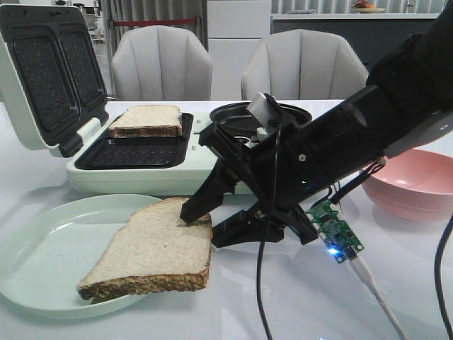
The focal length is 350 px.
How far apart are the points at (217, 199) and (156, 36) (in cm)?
169.2
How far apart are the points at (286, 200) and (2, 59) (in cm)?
33.1
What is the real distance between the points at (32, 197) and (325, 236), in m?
0.401
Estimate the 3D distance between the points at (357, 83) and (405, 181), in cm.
91.2
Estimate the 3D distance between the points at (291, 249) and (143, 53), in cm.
161.0
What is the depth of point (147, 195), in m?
0.433
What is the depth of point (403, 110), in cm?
25.6
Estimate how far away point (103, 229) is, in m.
0.400
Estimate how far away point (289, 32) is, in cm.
145.0
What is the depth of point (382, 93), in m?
0.269
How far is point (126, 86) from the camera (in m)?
1.675
